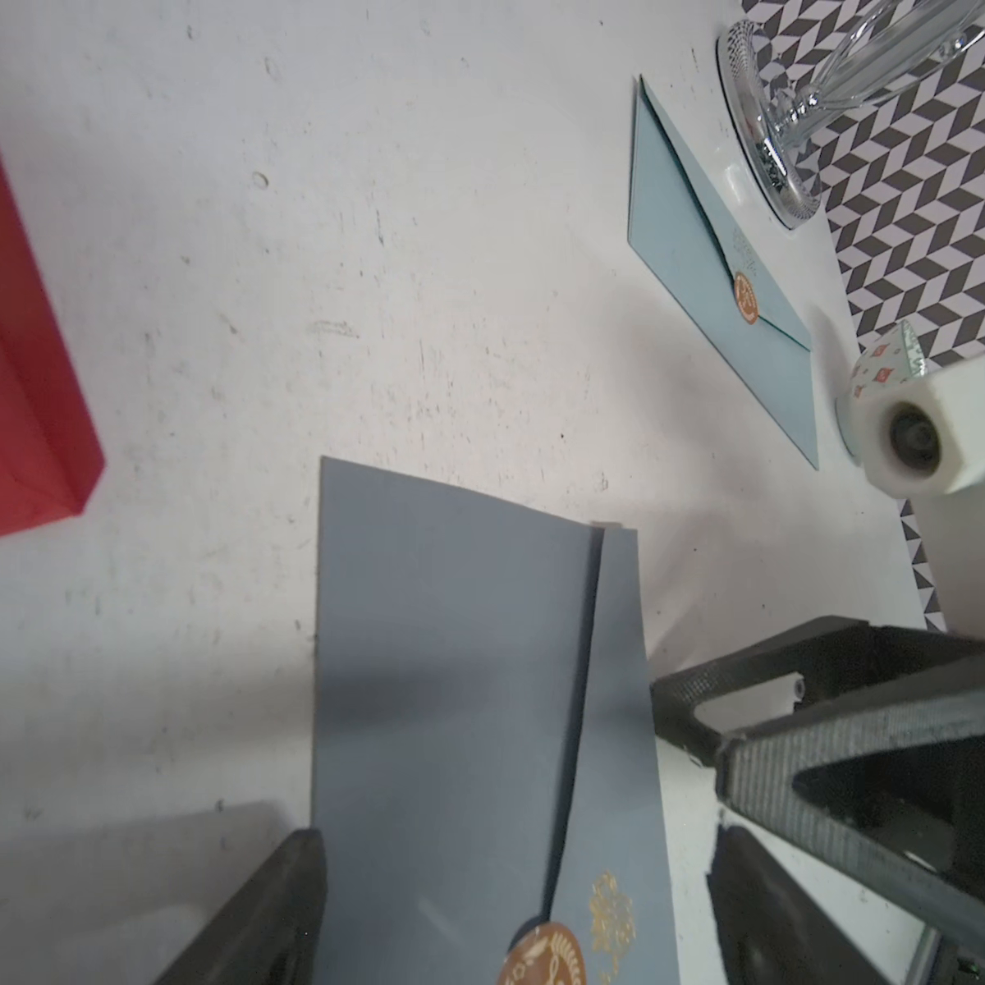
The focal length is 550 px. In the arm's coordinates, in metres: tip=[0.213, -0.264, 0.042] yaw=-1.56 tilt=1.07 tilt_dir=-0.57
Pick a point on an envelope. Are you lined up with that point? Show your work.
Envelope: at (688, 240)
Spot straight below the gripper: (400, 825)
Offset right in the image ≈ 0.159 m
Offset up in the image ≈ 0.252 m
Image right, in the arm's axes = (cos(yaw), sin(yaw)) = (cos(-1.56), sin(-1.56)) = (0.011, -1.000)
Image up, in the arm's axes = (-sin(yaw), cos(yaw)) = (1.000, 0.011)
Move = offset right · image right + offset up · image up = 0.159 · (0.011, -1.000) + 0.252 · (1.000, 0.011) = (0.254, -0.156) m
New position = tip + move = (0.213, -0.264) + (0.254, -0.156) = (0.467, -0.420) m
Length of the move = √(0.254² + (-0.156)²) = 0.298 m
Lined up (within 0.02 m)? 0.298 ≥ 0.02, so no
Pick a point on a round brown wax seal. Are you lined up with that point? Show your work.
Round brown wax seal: at (546, 955)
Spot straight below the gripper: (400, 825)
Offset right in the image ≈ 0.044 m
Offset up in the image ≈ -0.029 m
Image right, in the arm's axes = (cos(yaw), sin(yaw)) = (cos(-1.56), sin(-1.56)) = (0.011, -1.000)
Image up, in the arm's axes = (-sin(yaw), cos(yaw)) = (1.000, 0.011)
Move = offset right · image right + offset up · image up = 0.044 · (0.011, -1.000) + (-0.029) · (1.000, 0.011) = (-0.029, -0.044) m
New position = tip + move = (0.213, -0.264) + (-0.029, -0.044) = (0.184, -0.308) m
Length of the move = √((-0.029)² + (-0.044)²) = 0.053 m
Lined up (within 0.02 m)? 0.053 ≥ 0.02, so no
